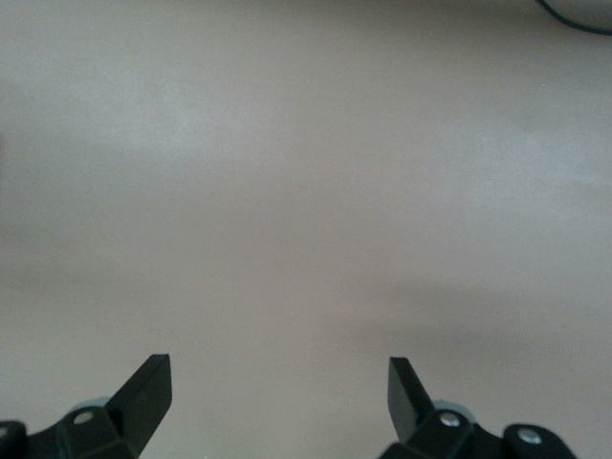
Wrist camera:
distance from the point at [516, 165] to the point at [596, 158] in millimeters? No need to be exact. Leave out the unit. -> 124
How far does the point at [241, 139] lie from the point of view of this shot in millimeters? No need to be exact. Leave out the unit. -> 566
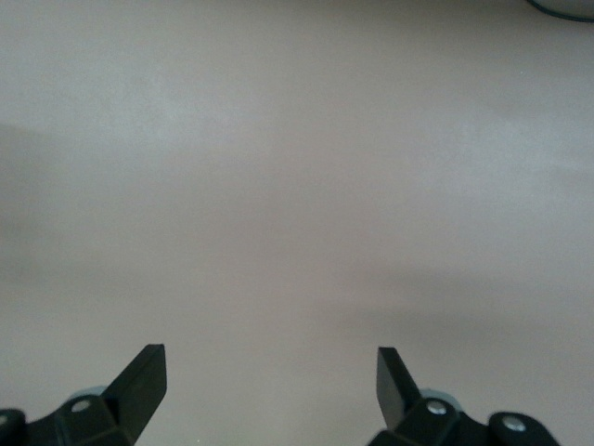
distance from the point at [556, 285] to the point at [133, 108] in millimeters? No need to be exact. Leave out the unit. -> 745
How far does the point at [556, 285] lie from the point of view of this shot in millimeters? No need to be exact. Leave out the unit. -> 592
